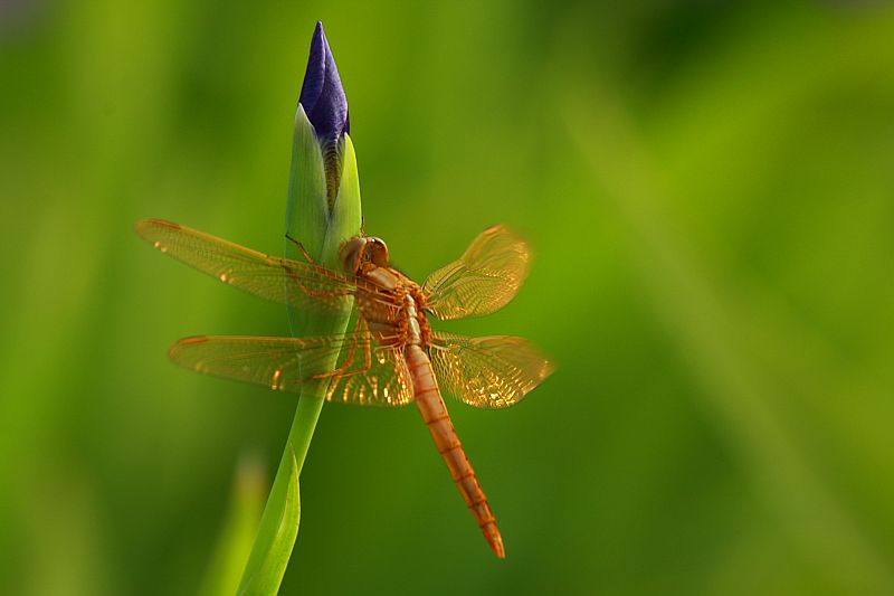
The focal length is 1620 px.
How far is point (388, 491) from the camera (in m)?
0.272
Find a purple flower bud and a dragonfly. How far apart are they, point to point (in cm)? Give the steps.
Purple flower bud: at (324, 92), depth ≈ 18.8 cm
Dragonfly: at (374, 333), depth ≈ 21.2 cm
Difference in the image plane ≈ 2.9 cm
Depth difference = 21.2 − 18.8 = 2.4 cm
Distance = √(difference in the image plane² + depth difference²) = √(2.9² + 2.4²) = 3.8 cm
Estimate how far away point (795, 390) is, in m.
0.256
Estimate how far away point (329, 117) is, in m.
0.186
